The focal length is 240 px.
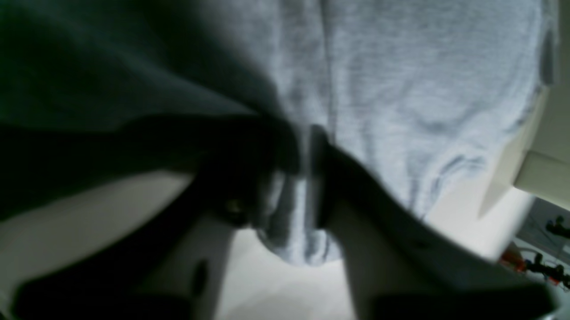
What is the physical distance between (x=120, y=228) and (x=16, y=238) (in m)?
0.03

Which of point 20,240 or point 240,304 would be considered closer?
point 20,240

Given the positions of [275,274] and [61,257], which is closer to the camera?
[61,257]

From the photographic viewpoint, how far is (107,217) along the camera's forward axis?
83mm

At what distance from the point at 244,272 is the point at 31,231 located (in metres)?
0.09

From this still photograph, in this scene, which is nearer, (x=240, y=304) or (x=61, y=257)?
(x=61, y=257)

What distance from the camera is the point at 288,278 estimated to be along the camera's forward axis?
15.8 cm

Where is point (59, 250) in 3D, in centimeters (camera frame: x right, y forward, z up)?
(-7.9, 8.3, -3.1)

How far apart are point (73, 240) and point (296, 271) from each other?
120mm

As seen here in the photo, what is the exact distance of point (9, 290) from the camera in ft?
0.26

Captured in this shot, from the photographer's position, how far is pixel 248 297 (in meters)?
0.15

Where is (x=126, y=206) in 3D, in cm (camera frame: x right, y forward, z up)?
(-5.5, 8.3, -1.6)

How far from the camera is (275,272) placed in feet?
0.48

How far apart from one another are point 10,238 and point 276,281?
4.86 inches

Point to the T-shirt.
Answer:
(401,89)

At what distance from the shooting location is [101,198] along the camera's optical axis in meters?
0.08

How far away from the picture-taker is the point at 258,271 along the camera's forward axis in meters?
0.14

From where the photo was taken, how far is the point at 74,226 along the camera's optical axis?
0.268 feet
